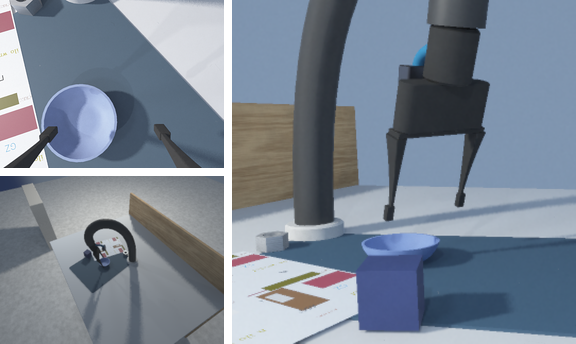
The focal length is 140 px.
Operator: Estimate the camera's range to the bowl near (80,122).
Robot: Approximately 0.195 meters.
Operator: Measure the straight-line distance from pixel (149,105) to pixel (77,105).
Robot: The distance is about 0.101 meters.
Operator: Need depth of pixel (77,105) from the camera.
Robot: The camera is 0.199 meters from pixel (77,105).
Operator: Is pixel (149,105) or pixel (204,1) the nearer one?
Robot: Pixel (149,105), by the look of it.
